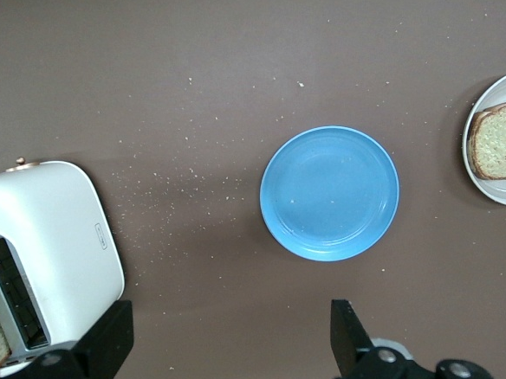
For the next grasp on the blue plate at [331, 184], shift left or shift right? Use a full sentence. In this image, the blue plate at [331, 184] sits on the gripper's right.
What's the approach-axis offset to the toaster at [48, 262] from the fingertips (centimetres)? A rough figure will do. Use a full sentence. Only counting the approach direction, the toaster at [48, 262] is forward of the fingertip plane by 18 centimetres.
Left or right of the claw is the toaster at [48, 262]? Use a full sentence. To grasp the toaster at [48, 262], the jaws have to slide left.
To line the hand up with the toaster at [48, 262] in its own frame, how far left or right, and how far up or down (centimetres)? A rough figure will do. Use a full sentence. Aligning the claw with the toaster at [48, 262] in the tool frame takes 21 centimetres to the left and 4 centimetres down.
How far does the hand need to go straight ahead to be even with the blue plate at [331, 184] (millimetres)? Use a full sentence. The approach depth from the fingertips to the blue plate at [331, 184] is about 331 millimetres.
